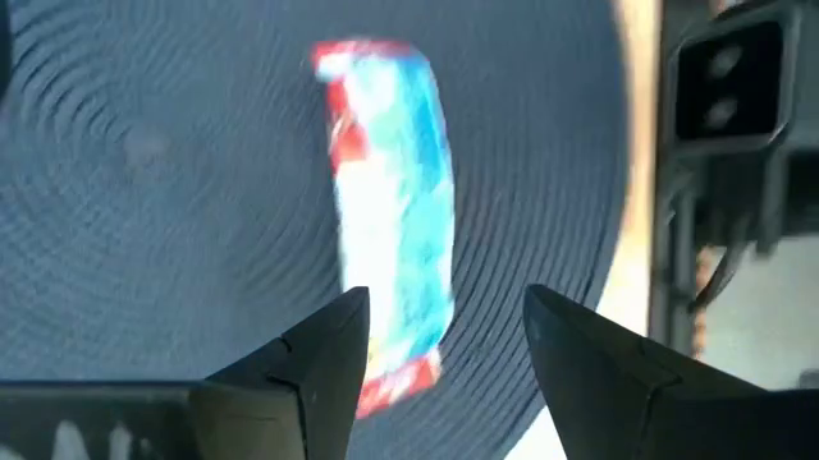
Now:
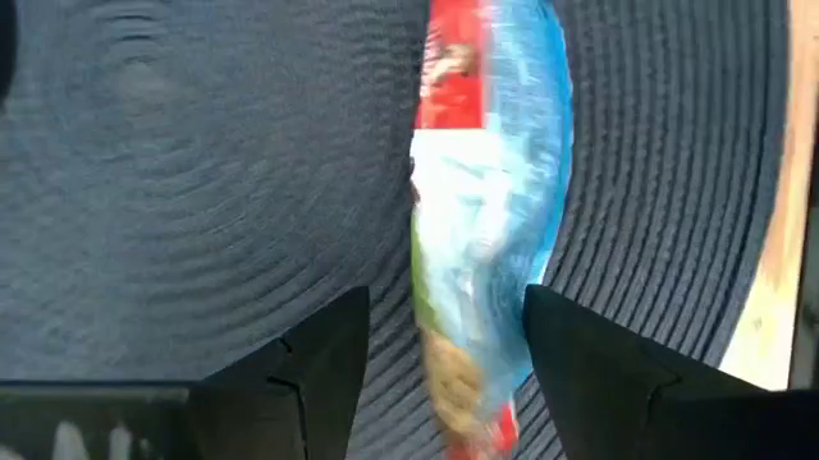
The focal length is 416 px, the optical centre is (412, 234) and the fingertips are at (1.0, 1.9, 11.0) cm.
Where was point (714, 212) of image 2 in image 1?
[579, 214]
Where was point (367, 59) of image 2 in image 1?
[289, 117]
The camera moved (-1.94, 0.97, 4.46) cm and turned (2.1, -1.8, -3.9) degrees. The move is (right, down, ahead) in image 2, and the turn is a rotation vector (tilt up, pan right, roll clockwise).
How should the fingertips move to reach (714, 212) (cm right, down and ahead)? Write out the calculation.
In image 1: (579, 214)
Lens distortion: small
Without the rotation = (579, 214) rotated by (-2.1, 1.8, 3.9) degrees = (595, 241)
Parallax in x = 595 − 714 = -119 px
Pixels from centre = 595 − 412 = 183 px
Depth = (focal length × move right − pixels from centre × move ahead) / parallax = (416 × (-1.94) − 183 × 4.46) / (-119) = (-807.04 − 816.18) / (-119) = -1623.22 / (-119) = 13.6 cm
Right of the camera = (x − centre x) × depth / focal length = (714 − 412) × 13.6 / 416 = 9.9 cm
Down from the camera = (y − centre y) × depth / focal length = (212 − 234) × 13.6 / 416 = -0.7 cm
From the fingertips = (right, down, depth) − fingertips = (9.9, -0.7, 13.6) − (1.0, 1.9, 11.0) = (8.9, -2.6, 2.6) cm
Would the fingertips close on that exact spot? no
